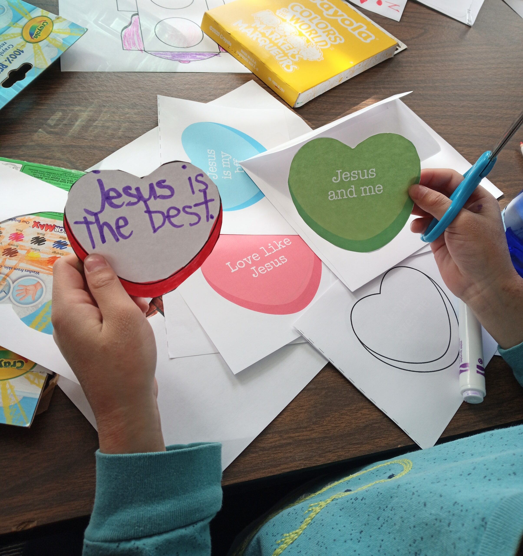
For this image, determine the depth of the white marker. -> 41.6 cm
What is the Euclidean distance between the coloring page located at (396,345) and the white marker located at (471,357)? -> 5.2 cm
distance from camera to the coloring page located at (396,345)? -> 42.4 cm
Given the point at (129,60) and the point at (405,174), return the one closer to the camera. -> the point at (405,174)
Length of the straight line joining the point at (152,127) and the point at (502,282)? -> 29.6 cm
What's the distance from my viewpoint to the point at (152,127)? -> 48.2 cm
What distance separates the point at (129,60) from the point at (405,174)? -> 26.1 cm
